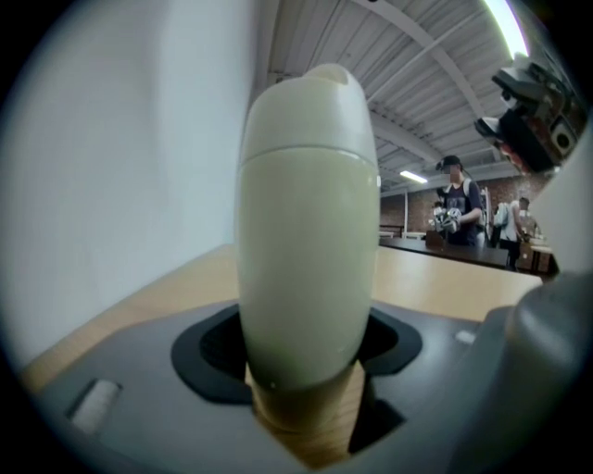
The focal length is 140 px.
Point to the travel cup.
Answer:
(306, 232)

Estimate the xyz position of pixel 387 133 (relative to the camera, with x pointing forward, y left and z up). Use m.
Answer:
(1.875, -1.563, 1.719)

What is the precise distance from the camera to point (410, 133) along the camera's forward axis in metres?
2.018

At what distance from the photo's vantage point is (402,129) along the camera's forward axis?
195.4 centimetres

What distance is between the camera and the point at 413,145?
202.7 centimetres

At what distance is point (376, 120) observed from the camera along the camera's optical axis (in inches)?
70.47

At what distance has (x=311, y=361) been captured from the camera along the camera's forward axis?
63mm

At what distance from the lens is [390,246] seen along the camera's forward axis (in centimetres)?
84.6

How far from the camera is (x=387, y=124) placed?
185.2 cm

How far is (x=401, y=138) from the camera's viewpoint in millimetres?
1936
